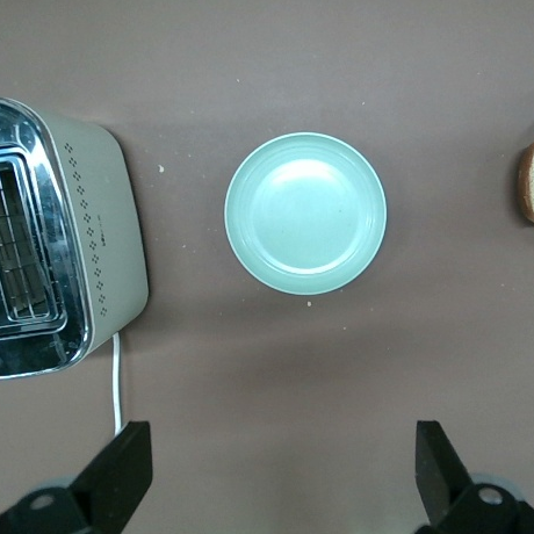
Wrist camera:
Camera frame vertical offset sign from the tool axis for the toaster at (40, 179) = up
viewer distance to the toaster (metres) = 0.383
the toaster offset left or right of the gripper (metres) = left 0.225
